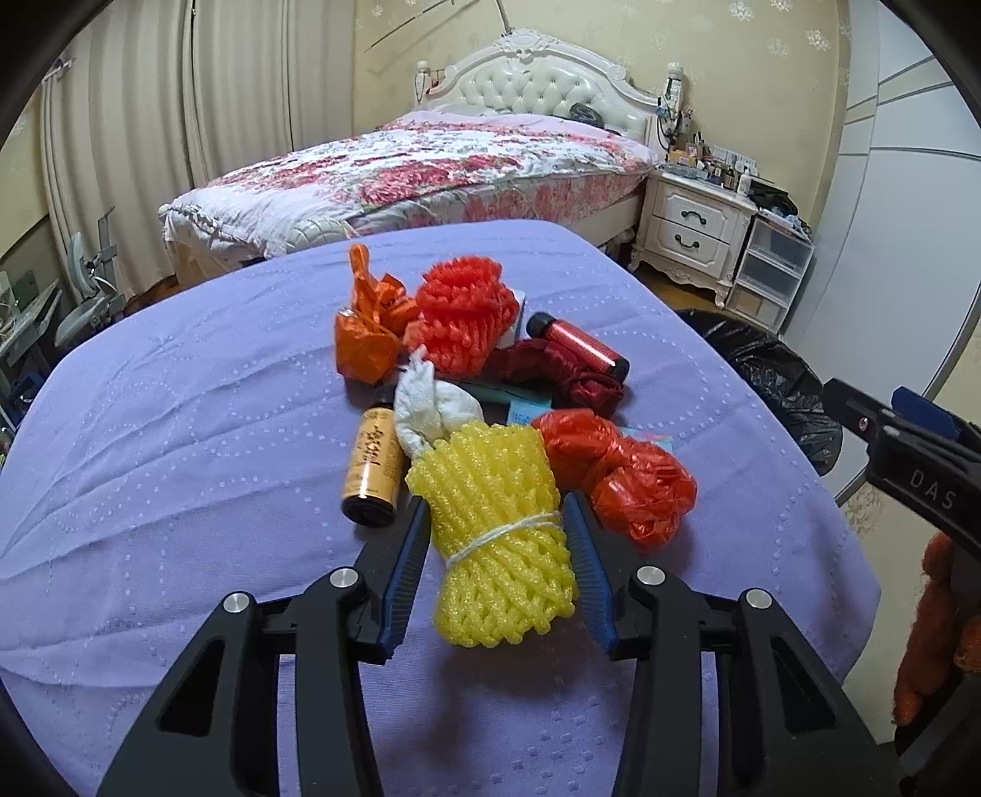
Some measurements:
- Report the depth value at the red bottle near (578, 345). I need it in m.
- I'd say 0.212m.
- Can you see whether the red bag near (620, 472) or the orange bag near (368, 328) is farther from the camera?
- It's the orange bag.
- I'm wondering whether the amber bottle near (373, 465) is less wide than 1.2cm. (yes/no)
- No
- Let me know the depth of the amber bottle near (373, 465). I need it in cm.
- 14.9cm or so.
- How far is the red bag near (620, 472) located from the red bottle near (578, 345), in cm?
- About 10.2cm.
